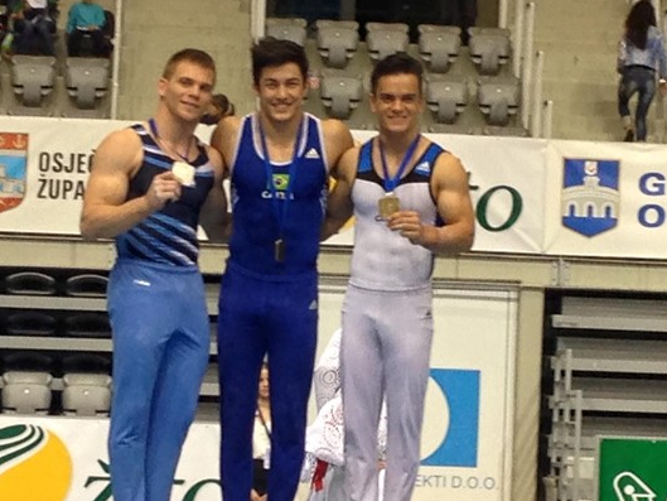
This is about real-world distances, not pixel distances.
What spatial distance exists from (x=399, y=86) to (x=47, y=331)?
920 cm

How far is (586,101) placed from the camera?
16.9 m

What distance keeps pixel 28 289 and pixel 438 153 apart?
9140 mm

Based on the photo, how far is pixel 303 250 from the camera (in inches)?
270

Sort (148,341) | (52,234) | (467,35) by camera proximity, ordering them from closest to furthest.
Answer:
(148,341)
(52,234)
(467,35)

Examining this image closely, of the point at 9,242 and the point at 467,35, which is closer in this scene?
the point at 9,242

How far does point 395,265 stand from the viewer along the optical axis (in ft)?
22.7

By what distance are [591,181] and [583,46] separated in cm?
285

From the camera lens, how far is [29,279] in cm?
1558

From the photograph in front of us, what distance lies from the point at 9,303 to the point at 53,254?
1.95 ft

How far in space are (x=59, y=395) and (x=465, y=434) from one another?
324 cm

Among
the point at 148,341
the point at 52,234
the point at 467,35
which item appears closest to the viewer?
the point at 148,341

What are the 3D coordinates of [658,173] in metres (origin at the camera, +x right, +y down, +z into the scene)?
(2.49, -0.59, 14.96)

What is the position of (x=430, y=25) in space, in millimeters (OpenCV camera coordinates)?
(855, -1976, 17251)

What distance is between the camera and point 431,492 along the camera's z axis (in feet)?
49.5

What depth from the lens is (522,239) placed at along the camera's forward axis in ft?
49.3

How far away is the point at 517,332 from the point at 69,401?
3.50m

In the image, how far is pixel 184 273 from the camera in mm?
6892

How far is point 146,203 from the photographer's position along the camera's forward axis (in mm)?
6601

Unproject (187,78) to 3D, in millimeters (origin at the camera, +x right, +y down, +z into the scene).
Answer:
(-510, -597, 6832)

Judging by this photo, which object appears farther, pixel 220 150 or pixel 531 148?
pixel 531 148

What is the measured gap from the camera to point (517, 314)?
1531 centimetres

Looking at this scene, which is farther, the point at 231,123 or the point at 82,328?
the point at 82,328
